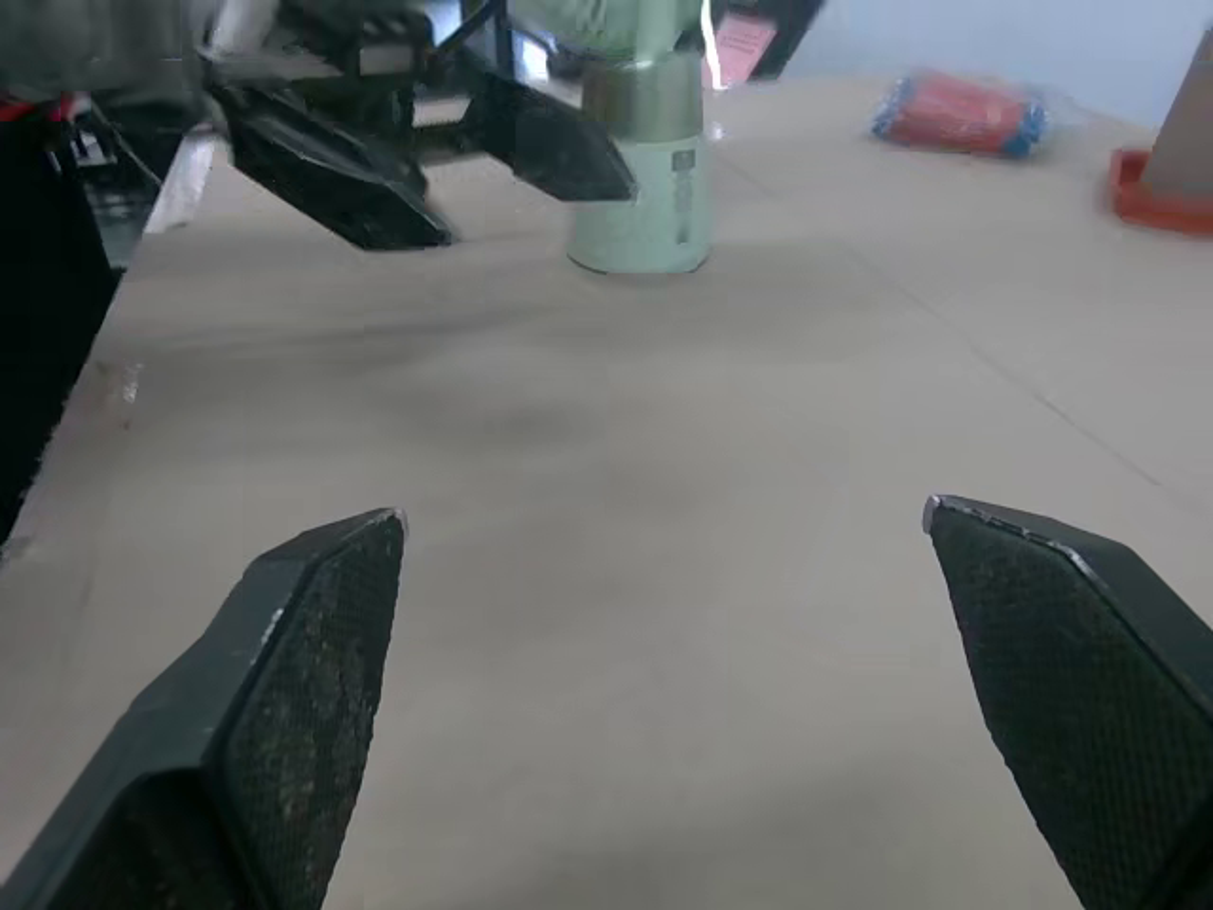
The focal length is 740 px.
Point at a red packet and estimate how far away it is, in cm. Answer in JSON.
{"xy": [958, 112], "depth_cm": 52.1}
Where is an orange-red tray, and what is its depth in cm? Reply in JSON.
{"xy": [1166, 217], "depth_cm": 41.8}
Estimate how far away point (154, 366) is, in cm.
32.0
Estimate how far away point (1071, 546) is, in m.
0.073
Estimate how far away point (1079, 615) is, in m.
0.069
